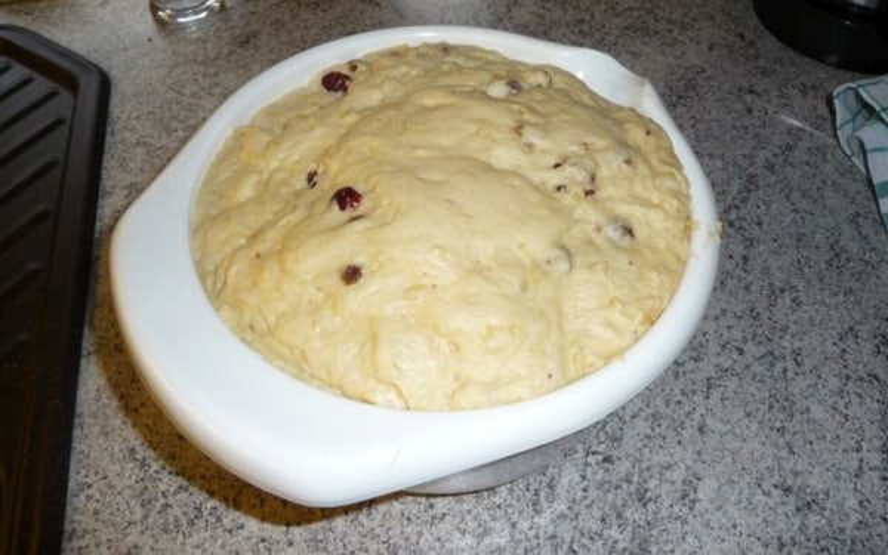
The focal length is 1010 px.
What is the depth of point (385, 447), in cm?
44.0
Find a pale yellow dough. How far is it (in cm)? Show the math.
Pixel: (441, 231)
Endpoints: (193, 240), (690, 222)
Size in the image = √((690 − 193)² + (240 − 222)²) = 497 px
Actual size ≈ 24.6 cm
Depth = focal length × actual size ÷ size in the image = 1010 × 24.6 ÷ 497 = 50.0 cm
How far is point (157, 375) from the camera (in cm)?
45.7
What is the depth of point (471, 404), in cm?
45.9
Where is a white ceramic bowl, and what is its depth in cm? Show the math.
Pixel: (324, 422)
Endpoints: (133, 360), (715, 262)
Size in the image = √((715 − 133)² + (360 − 262)²) = 590 px
Actual size ≈ 26.8 cm
Depth = focal length × actual size ÷ size in the image = 1010 × 26.8 ÷ 590 = 45.9 cm
